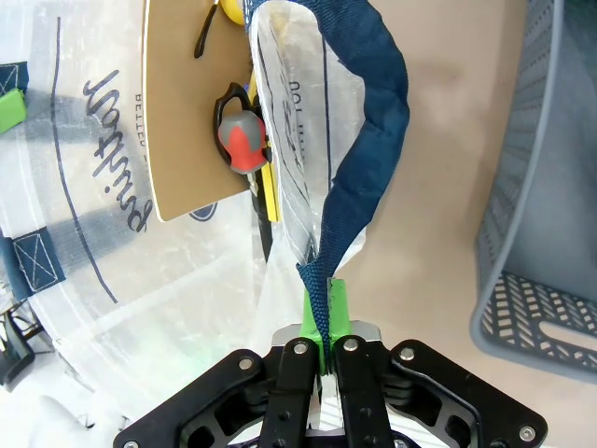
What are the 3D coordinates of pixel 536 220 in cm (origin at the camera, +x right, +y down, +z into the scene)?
(22.1, -0.9, 25.8)

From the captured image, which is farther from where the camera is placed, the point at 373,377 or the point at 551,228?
the point at 551,228

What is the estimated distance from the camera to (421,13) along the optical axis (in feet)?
0.85

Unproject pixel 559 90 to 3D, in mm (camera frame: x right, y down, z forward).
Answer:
(239, -129, 222)

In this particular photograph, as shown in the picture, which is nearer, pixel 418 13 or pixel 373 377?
pixel 373 377

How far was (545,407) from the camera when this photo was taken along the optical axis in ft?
0.97

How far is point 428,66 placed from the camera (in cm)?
27.0

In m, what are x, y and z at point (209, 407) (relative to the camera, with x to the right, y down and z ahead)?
(-0.025, 0.050, 0.084)

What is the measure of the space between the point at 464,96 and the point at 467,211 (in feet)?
0.35

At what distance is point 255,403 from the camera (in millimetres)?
97

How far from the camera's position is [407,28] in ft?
0.88

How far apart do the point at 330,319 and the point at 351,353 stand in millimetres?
25

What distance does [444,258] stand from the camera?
0.30 m

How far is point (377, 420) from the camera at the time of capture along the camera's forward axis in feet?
0.23

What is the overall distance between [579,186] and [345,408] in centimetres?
30.9

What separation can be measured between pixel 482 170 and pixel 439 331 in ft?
0.56

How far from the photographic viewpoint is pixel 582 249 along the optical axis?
0.797 feet

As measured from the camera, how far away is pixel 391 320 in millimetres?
337

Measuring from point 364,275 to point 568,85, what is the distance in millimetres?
283

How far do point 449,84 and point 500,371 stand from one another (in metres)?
0.31
